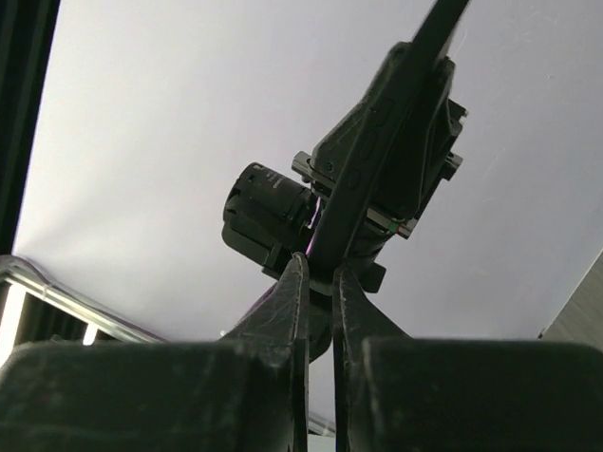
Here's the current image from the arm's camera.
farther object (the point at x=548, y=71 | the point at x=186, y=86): The point at x=186, y=86.
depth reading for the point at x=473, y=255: 65.3 cm.
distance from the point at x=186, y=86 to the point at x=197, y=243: 27.8 cm.
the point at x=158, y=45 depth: 70.2 cm.
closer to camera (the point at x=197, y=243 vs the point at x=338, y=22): The point at x=338, y=22.
